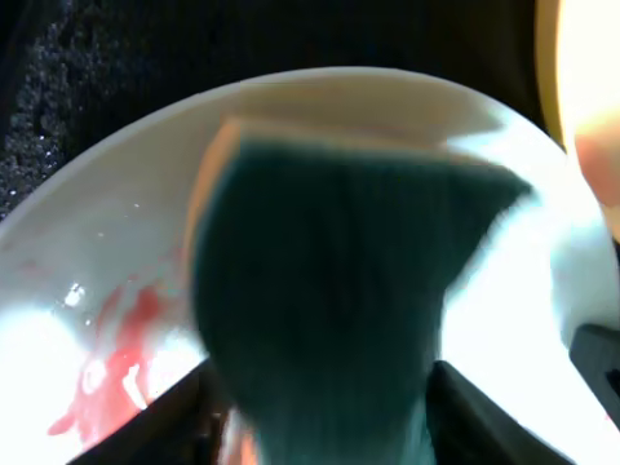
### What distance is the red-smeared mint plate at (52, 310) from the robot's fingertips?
About 61 millimetres.

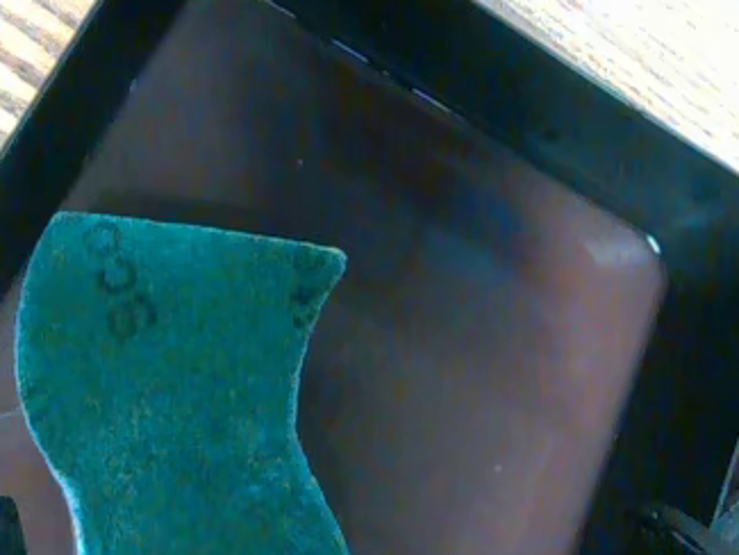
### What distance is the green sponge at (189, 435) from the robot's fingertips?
About 73 millimetres.

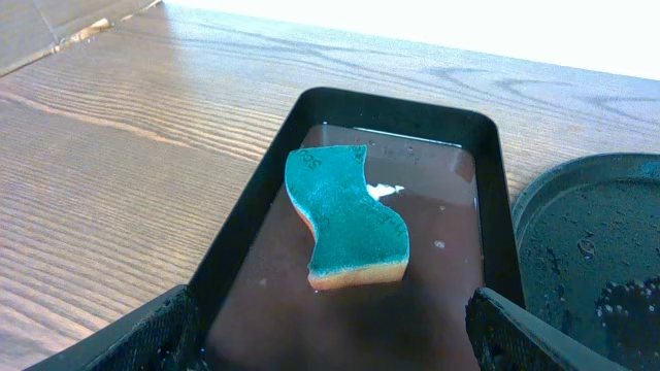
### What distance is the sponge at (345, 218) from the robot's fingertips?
About 145 millimetres.

